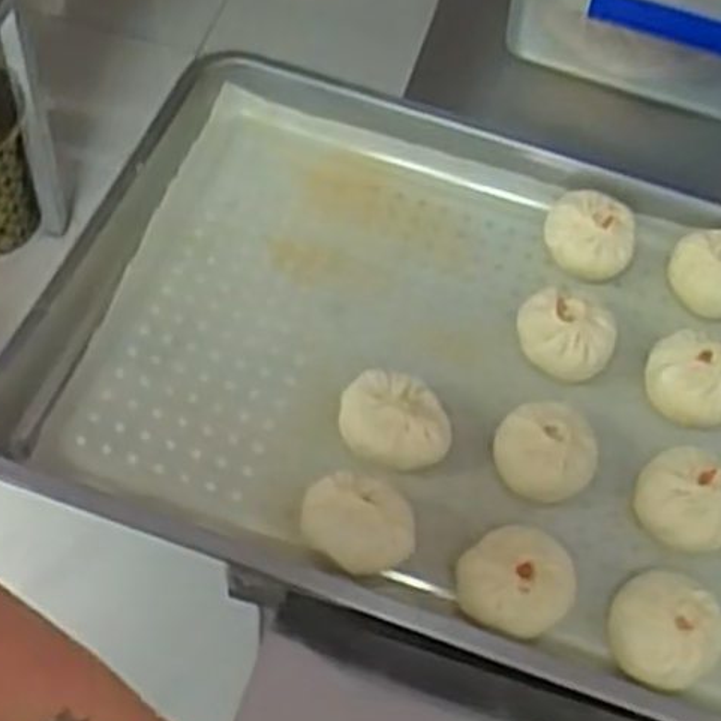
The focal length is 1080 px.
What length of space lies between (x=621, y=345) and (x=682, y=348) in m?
0.046

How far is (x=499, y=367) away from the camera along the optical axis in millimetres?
739

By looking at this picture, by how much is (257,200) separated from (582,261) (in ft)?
0.790

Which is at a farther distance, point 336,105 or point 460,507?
point 336,105

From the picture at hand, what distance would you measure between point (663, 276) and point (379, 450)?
10.45 inches

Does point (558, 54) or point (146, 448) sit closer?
point (146, 448)

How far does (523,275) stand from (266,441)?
234 millimetres

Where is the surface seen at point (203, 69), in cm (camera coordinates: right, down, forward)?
(-12.1, -22.3, 83.7)

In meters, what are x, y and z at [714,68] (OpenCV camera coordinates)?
(0.287, -0.237, 0.883)

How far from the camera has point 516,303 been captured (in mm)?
772

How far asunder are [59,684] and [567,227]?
1.742ft

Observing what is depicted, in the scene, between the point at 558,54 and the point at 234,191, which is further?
the point at 558,54

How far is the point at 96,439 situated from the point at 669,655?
37.0 centimetres

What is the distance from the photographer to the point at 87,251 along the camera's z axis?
0.719 m

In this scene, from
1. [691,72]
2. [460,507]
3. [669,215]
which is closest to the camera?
[460,507]

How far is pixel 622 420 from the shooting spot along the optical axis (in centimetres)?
72.9

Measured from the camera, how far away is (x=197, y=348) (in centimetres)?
74.1

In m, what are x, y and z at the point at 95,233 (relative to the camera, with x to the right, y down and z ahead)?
(-0.176, -0.085, 0.723)

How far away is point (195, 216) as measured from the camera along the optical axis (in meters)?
0.789

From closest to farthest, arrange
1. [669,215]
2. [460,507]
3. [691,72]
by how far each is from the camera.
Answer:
[460,507] → [669,215] → [691,72]

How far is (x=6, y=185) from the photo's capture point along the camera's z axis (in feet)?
5.445

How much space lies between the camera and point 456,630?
59.7 centimetres

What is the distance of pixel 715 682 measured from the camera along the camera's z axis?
0.624 m
